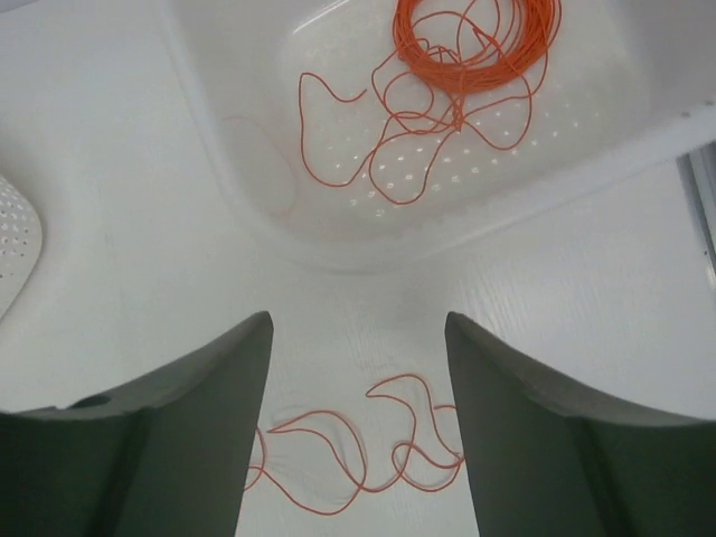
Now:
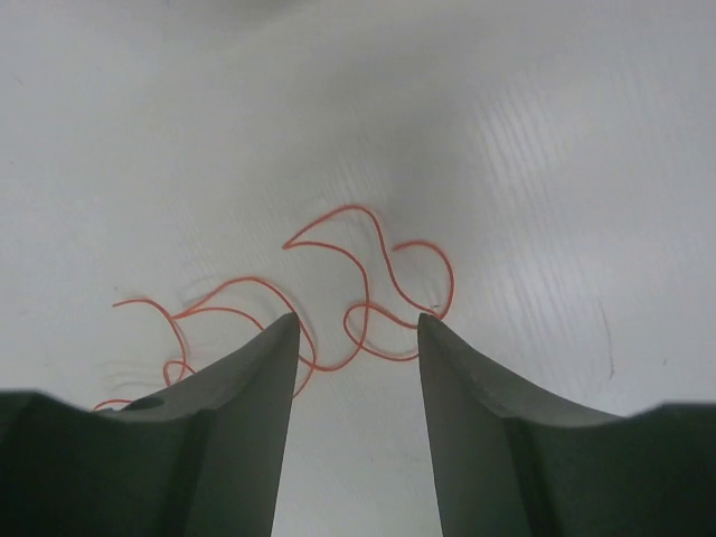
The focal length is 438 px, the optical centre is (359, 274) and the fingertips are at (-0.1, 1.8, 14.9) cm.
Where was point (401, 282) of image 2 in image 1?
[439, 430]
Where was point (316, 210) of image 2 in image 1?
[386, 373]
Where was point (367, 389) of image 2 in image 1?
[399, 511]
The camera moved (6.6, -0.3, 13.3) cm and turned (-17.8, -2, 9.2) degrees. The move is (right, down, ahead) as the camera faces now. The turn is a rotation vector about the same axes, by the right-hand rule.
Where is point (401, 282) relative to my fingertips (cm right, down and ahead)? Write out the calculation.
In image 1: (439, 430)
Lens distortion: small
Corrected for the turn = (439, 430) rotated by (17.8, 2, -9.2) degrees = (462, 274)
Parallax in x = 462 − 401 = 61 px
Pixels from centre = 462 − 359 = 103 px
Depth = (focal length × move right − pixels from centre × move ahead) / parallax = (438 × 6.6 − 103 × 13.3) / 61 = (2890.8 − 1369.9) / 61 = 1520.9 / 61 = 24.9 cm
Right of the camera = (x − centre x) × depth / focal length = (401 − 359) × 24.9 / 438 = 2.4 cm
Down from the camera = (y − centre y) × depth / focal length = (282 − 274) × 24.9 / 438 = 0.5 cm
Offset = (right, down, depth) − fingertips = (2.4, 0.5, 24.9) − (-0.1, 1.8, 14.9) = (2.5, -1.3, 10.0) cm
Between the fingers? no
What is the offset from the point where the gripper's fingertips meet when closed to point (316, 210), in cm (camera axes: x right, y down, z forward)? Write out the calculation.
In image 1: (386, 373)
Lens distortion: small
Corrected for the turn = (386, 373) rotated by (17.8, 2, -9.2) degrees = (405, 229)
Parallax in x = 405 − 316 = 89 px
Pixels from centre = 405 − 359 = 46 px
Depth = (focal length × move right − pixels from centre × move ahead) / parallax = (438 × 6.6 − 46 × 13.3) / 89 = (2890.8 − 611.8) / 89 = 2279 / 89 = 25.6 cm
Right of the camera = (x − centre x) × depth / focal length = (316 − 359) × 25.6 / 438 = -2.5 cm
Down from the camera = (y − centre y) × depth / focal length = (210 − 274) × 25.6 / 438 = -3.7 cm
Offset = (right, down, depth) − fingertips = (-2.5, -3.7, 25.6) − (-0.1, 1.8, 14.9) = (-2.4, -5.5, 10.7) cm
Between the fingers? no
